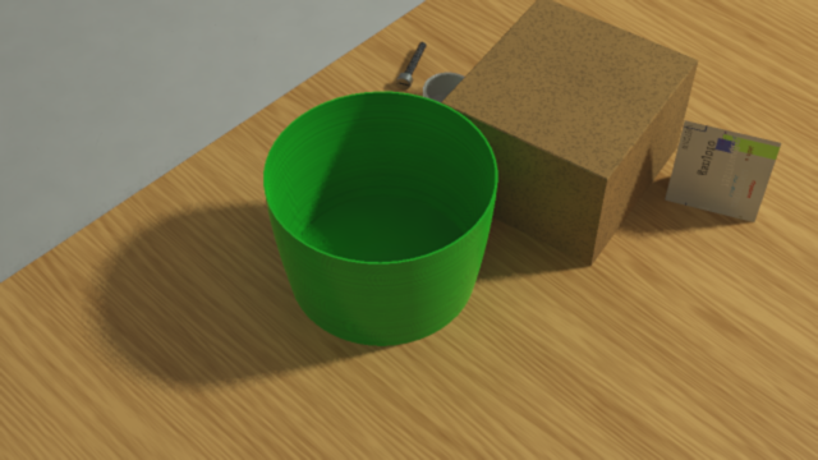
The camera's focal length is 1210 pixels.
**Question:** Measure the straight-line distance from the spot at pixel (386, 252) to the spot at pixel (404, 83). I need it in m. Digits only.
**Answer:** 0.16

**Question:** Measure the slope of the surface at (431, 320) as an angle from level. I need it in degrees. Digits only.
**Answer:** 82

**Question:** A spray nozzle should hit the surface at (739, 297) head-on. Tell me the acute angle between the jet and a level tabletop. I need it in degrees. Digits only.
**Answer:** 90

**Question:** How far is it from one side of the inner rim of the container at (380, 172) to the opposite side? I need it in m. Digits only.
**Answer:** 0.13

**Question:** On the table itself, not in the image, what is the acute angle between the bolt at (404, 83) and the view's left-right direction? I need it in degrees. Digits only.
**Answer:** 71

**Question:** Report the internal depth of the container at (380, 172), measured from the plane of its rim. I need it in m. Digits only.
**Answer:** 0.09

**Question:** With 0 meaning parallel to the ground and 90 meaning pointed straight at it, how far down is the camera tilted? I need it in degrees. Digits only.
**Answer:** 50

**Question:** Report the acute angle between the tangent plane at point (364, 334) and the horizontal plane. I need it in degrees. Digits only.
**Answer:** 82

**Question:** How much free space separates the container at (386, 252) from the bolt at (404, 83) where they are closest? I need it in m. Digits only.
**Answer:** 0.10

